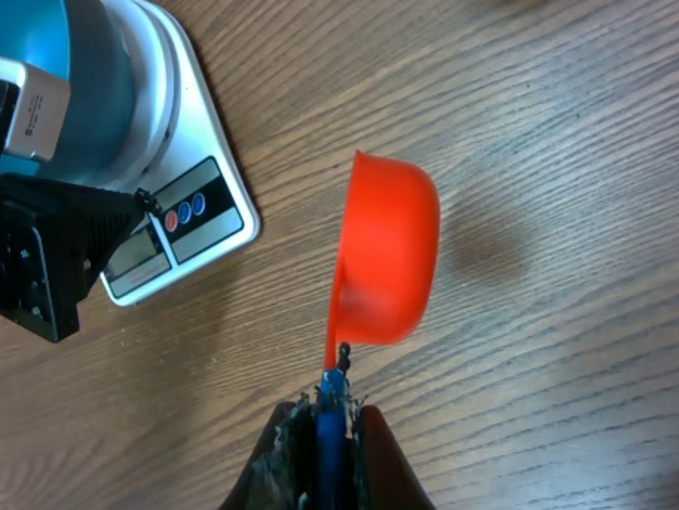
The surface at (x=666, y=167) and the surface at (x=110, y=155) differ in depth, and the closer of them is the surface at (x=666, y=167).
The camera's distance to the surface at (x=253, y=332) comes out to thirty-five centimetres.
In this image, the depth of the surface at (x=580, y=370) is roughly twenty-six centimetres.
Comparing how far the surface at (x=161, y=467) and the surface at (x=541, y=396) are from the camera, the nearer is the surface at (x=541, y=396).
The distance from the camera to the surface at (x=63, y=210) is twenty-four centimetres.
The distance of the surface at (x=110, y=155) from the surface at (x=541, y=396) is about thirty-one centimetres.
